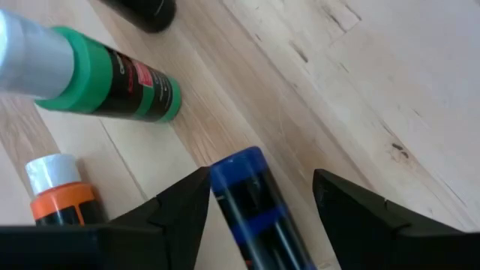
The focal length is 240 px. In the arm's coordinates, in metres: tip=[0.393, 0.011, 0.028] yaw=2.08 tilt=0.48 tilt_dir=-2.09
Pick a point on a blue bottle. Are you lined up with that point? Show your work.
Blue bottle: at (251, 206)
Spot straight below the gripper: (270, 174)
Offset right in the picture ≈ -0.007 m
Offset up in the picture ≈ -0.015 m
Picture right, in the arm's axes = (cos(yaw), sin(yaw)) = (cos(2.08), sin(2.08)) = (-0.487, 0.873)
Picture up, in the arm's axes = (-sin(yaw), cos(yaw)) = (-0.873, -0.487)
Move = offset right * picture right + offset up * picture up = -0.007 * (-0.487, 0.873) + (-0.015) * (-0.873, -0.487) = (0.017, 0.001) m
Target = tip + move = (0.393, 0.011) + (0.017, 0.001) = (0.410, 0.012) m
Length of the move = sqrt(0.017^2 + 0.001^2) = 0.017 m
Lined up (within 0.02 m)? 0.017 < 0.02, so yes
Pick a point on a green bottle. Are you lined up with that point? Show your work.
Green bottle: at (113, 72)
Spot straight below the gripper: (270, 174)
Offset right in the picture ≈ -0.061 m
Offset up in the picture ≈ 0.045 m
Picture right, in the arm's axes = (cos(yaw), sin(yaw)) = (cos(2.08), sin(2.08)) = (-0.487, 0.873)
Picture up, in the arm's axes = (-sin(yaw), cos(yaw)) = (-0.873, -0.487)
Move = offset right * picture right + offset up * picture up = -0.061 * (-0.487, 0.873) + 0.045 * (-0.873, -0.487) = (-0.010, -0.075) m
Target = tip + move = (0.393, 0.011) + (-0.010, -0.075) = (0.383, -0.064) m
Length of the move = sqrt((-0.010)^2 + (-0.075)^2) = 0.076 m
Lined up (within 0.02 m)? 0.076 >= 0.02, so no
